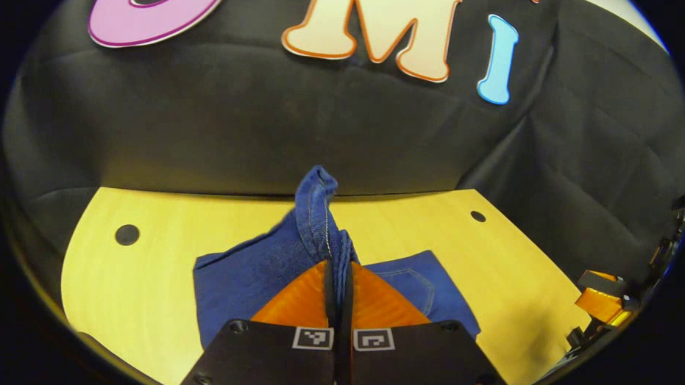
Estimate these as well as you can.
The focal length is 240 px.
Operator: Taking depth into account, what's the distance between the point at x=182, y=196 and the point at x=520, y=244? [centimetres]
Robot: My estimate is 83 centimetres.
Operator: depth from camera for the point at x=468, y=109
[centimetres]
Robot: The depth is 47 centimetres.
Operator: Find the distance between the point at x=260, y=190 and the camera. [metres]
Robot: Its depth is about 0.44 metres.
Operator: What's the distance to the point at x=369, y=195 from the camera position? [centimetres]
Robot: 56 centimetres from the camera.
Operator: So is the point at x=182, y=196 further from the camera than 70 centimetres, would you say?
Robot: No.
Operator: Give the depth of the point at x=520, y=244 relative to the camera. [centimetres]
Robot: Depth: 50 centimetres.
